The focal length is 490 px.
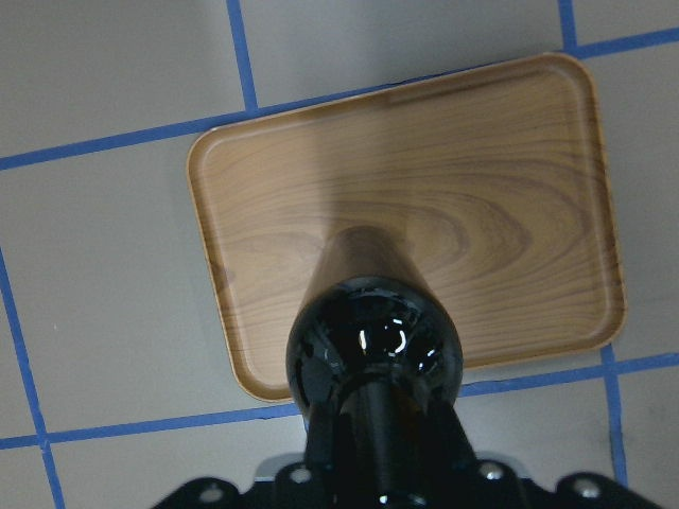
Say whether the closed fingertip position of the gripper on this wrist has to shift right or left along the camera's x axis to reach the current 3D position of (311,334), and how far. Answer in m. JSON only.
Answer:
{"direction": "left", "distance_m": 0.024}

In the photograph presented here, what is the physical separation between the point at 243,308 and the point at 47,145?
0.21 metres

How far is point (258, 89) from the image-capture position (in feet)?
1.26

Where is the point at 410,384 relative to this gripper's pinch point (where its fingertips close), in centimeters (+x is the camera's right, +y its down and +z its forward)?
(1.0, -1.5, 0.4)

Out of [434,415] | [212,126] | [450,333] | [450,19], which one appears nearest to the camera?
[434,415]

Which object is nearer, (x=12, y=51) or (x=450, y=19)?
(x=450, y=19)

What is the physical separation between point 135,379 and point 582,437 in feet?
1.23

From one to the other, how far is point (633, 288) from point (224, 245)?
32.4 cm

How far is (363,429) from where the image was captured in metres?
0.14

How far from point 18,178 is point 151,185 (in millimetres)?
115

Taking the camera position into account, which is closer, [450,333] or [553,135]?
[450,333]

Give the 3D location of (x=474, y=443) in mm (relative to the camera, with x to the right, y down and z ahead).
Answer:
(107, 157, 404)

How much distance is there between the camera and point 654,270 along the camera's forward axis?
37.5 centimetres

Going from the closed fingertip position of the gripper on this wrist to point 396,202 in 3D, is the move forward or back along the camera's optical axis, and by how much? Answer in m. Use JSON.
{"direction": "forward", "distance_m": 0.223}

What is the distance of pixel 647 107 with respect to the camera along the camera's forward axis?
1.187 feet

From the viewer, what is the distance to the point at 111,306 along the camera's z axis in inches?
16.36

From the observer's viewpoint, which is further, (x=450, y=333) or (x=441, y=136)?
(x=441, y=136)

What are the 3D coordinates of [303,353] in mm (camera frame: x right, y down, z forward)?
(-15, 38, 185)

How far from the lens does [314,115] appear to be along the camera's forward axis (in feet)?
1.25

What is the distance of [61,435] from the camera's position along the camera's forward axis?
0.43 m

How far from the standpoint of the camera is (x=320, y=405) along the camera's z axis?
157 mm

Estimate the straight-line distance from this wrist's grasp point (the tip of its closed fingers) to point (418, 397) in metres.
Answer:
0.02

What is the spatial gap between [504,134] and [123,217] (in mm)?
311

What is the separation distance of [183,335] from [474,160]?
0.28 meters

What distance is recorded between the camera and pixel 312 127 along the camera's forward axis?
15.04 inches

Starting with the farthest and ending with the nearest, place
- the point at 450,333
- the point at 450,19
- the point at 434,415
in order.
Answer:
the point at 450,19
the point at 450,333
the point at 434,415

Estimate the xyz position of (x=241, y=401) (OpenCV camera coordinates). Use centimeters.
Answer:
(-8.7, 12.6, 41.7)
